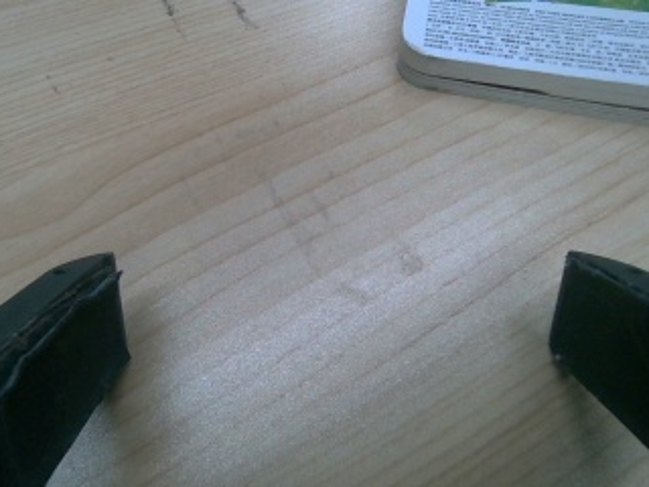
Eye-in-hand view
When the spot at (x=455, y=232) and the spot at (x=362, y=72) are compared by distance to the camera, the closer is the spot at (x=455, y=232).
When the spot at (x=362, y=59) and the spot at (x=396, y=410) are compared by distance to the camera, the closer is the spot at (x=396, y=410).
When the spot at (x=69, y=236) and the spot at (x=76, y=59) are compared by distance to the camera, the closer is the spot at (x=69, y=236).
